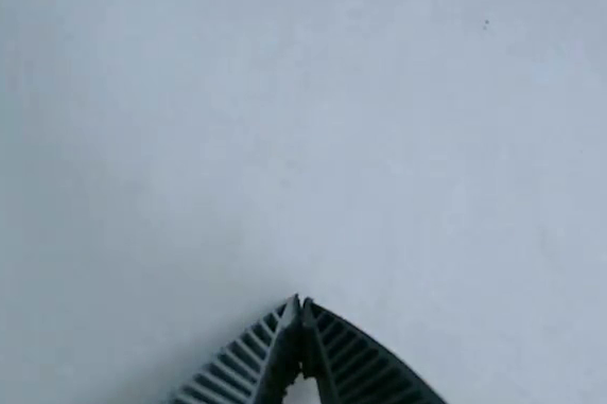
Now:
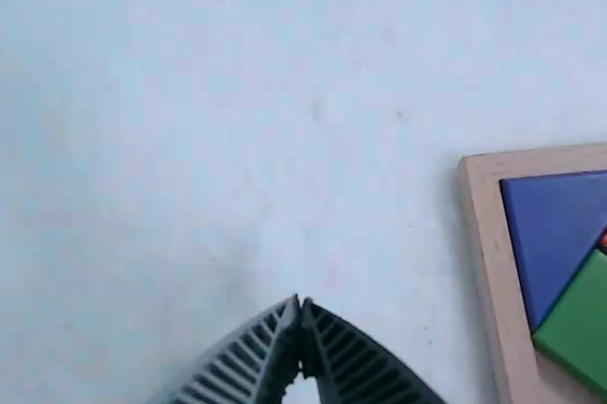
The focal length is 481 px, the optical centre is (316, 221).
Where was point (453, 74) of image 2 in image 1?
out of view
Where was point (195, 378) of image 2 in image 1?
on the gripper
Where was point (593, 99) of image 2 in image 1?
out of view
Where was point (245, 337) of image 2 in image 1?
on the gripper
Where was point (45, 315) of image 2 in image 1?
out of view
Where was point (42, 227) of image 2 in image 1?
out of view
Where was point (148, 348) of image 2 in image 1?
out of view
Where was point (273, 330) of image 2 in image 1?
on the gripper
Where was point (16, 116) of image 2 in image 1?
out of view
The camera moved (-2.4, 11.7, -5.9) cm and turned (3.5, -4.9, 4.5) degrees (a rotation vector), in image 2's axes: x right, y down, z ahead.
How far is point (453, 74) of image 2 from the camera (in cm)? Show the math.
Match in image 1: out of view, so can't triangulate
Depth by eye: about 15.8 cm
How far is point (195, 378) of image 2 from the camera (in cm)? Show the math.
Match in image 1: it moves with the camera, so can't triangulate
Depth by eye: about 10.0 cm
